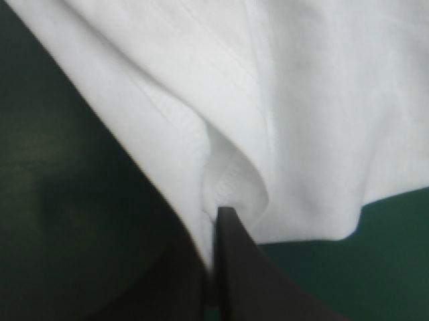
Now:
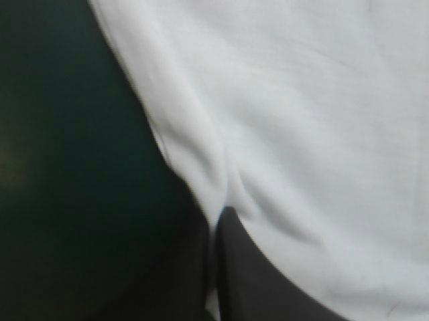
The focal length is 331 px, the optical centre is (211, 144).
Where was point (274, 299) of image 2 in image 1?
on the gripper
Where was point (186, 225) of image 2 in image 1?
on the gripper
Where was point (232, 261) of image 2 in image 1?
on the gripper
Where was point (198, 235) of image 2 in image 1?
on the gripper
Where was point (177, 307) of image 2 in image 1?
on the gripper
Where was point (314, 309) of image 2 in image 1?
on the gripper
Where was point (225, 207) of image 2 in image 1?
moved
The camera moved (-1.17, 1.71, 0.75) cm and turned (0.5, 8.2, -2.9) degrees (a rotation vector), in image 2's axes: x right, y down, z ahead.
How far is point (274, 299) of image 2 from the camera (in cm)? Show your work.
Same point in image 1: it moves with the camera, so can't triangulate
Depth ≈ 6.5 cm
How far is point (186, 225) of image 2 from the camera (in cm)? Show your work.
Same point in image 1: it moves with the camera, so can't triangulate
Depth ≈ 10.1 cm
